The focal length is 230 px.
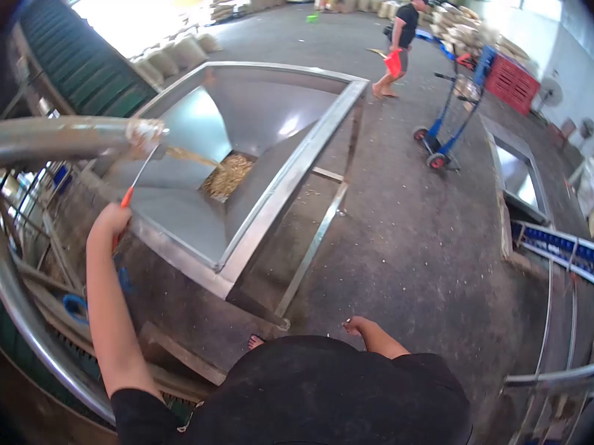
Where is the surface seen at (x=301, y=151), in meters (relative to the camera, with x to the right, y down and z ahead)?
(0.012, -0.185, 0.578)

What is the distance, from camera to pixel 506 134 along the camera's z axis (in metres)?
1.856

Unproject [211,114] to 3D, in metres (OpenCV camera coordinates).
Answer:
(-0.455, -0.569, 1.053)

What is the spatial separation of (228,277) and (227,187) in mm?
749

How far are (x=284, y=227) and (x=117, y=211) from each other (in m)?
1.262

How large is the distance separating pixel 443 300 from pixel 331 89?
1.506 metres

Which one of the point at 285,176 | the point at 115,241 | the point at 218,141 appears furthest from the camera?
the point at 218,141

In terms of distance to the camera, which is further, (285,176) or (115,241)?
(285,176)

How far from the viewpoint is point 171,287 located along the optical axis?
132.1 cm

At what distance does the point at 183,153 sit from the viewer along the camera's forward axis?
815 mm

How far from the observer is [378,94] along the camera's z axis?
216.3cm

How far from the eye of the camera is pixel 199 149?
1062mm

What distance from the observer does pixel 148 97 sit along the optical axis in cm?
101.1

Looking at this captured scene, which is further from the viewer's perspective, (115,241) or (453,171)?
(453,171)

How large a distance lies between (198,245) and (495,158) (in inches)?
116.32

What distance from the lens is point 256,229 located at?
47.4 cm

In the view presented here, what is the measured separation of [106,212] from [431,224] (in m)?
1.874

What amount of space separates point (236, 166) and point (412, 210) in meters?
1.352

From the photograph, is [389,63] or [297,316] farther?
[389,63]

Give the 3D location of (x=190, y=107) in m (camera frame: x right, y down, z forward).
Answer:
(-0.576, -0.616, 1.023)

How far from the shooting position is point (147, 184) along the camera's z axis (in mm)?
1034

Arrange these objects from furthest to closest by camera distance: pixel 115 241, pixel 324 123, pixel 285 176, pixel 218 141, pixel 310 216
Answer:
pixel 310 216 > pixel 218 141 > pixel 324 123 > pixel 285 176 > pixel 115 241

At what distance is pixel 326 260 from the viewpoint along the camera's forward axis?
1521 mm
